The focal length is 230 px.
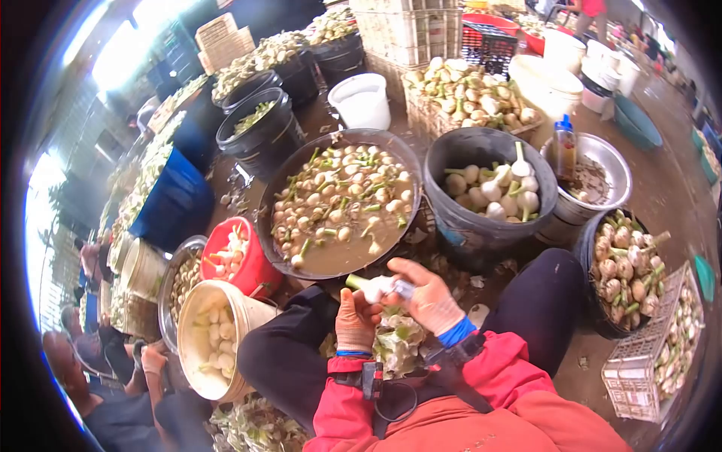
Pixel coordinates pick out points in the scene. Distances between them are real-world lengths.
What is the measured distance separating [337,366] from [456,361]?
0.200 metres

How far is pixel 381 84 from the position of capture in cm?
92.7

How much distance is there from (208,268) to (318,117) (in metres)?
1.127

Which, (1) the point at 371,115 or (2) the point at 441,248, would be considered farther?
(1) the point at 371,115

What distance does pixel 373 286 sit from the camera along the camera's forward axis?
405 mm

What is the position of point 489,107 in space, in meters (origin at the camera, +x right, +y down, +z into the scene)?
(0.341, -0.398, 0.608)

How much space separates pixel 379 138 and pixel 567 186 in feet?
2.352

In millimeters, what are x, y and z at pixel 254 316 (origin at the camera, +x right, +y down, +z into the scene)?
(-303, 200, 469)

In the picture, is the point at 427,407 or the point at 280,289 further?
the point at 280,289

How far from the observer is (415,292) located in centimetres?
36.7

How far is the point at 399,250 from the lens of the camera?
80.9 cm

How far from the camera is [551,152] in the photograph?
0.568m

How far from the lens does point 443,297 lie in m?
0.353

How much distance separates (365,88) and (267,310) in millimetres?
1009

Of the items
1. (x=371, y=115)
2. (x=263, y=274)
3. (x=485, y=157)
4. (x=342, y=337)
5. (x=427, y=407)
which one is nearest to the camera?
(x=427, y=407)

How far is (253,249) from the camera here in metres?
0.676

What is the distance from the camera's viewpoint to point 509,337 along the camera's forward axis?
11.60 inches

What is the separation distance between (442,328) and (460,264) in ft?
1.450

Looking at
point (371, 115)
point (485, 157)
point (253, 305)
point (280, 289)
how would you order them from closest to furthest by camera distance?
point (253, 305), point (485, 157), point (280, 289), point (371, 115)

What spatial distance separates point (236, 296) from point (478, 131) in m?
0.735

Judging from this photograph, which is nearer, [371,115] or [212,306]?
[212,306]

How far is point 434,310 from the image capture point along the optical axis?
343mm

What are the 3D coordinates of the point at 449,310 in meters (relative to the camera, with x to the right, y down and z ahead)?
(0.104, 0.121, 0.338)
